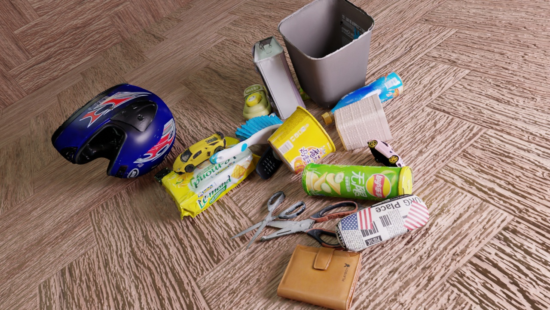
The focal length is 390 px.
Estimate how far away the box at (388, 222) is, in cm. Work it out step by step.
Edge pixels: (337, 240), (426, 205)
True size across the line of sight ≈ 16.4 cm
Size in the image = √((426 - 337)² + (240 - 205)²) = 96 px
Depth = focal length · true size / size in the image = 390 · 16.4 / 96 = 66.6 cm
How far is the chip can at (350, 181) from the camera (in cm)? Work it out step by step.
Edge pixels: (301, 180), (412, 184)
True size across the line of sight ≈ 22.6 cm
Size in the image = √((412 - 301)² + (184 - 180)²) = 111 px
Depth = focal length · true size / size in the image = 390 · 22.6 / 111 = 79.4 cm
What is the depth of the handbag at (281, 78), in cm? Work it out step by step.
Edge pixels: (261, 39), (291, 114)
True size across the line of sight ≈ 23.0 cm
Size in the image = √((291 - 261)² + (114 - 39)²) = 81 px
Depth = focal length · true size / size in the image = 390 · 23.0 / 81 = 110.7 cm
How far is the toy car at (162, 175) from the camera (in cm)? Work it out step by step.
Edge pixels: (168, 167), (156, 180)
True size across the line of sight ≈ 4.9 cm
Size in the image = √((168 - 156)² + (180 - 167)²) = 18 px
Depth = focal length · true size / size in the image = 390 · 4.9 / 18 = 106.2 cm
